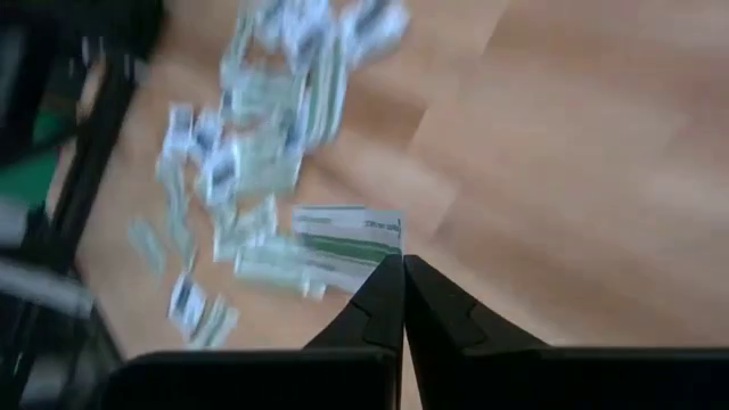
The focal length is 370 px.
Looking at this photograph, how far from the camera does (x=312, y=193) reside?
0.31 meters

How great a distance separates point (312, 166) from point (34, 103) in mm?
744

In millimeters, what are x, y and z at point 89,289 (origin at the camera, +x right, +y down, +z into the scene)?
(-400, 120, 519)

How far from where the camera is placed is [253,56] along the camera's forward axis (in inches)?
14.75

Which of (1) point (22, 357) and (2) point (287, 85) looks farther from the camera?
(1) point (22, 357)

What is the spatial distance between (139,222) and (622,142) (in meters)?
0.50

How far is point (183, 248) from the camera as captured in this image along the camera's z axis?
399mm

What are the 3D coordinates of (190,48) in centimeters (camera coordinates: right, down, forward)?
(-22.1, -19.3, 44.9)

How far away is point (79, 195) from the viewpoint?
0.54m

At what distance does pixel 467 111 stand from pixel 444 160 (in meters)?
0.04

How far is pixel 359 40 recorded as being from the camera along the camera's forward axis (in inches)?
11.78

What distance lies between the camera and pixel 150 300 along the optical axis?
1.393 ft

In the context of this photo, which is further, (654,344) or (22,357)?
(22,357)

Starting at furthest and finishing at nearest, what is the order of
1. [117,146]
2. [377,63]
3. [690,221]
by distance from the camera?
[117,146], [377,63], [690,221]

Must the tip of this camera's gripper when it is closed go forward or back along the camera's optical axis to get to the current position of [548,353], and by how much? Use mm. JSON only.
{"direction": "back", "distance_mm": 74}

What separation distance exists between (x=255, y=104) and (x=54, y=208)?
1.541ft

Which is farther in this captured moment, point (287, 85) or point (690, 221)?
point (287, 85)

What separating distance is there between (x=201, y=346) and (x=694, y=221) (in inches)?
15.54

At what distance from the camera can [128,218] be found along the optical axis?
0.48 metres

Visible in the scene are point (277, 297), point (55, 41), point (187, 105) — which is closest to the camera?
point (277, 297)

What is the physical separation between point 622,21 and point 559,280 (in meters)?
0.15

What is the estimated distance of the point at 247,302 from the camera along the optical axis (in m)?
0.33

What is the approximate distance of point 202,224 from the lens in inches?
15.14

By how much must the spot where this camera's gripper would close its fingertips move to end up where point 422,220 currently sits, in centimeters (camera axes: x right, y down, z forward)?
(2.4, -0.8, 14.2)

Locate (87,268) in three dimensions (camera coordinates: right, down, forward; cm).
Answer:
(-41.4, 9.2, 53.3)

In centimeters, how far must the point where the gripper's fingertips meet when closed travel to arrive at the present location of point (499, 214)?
13.3

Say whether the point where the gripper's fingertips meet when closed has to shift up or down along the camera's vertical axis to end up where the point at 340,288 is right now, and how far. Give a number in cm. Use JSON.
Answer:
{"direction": "down", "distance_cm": 4.5}
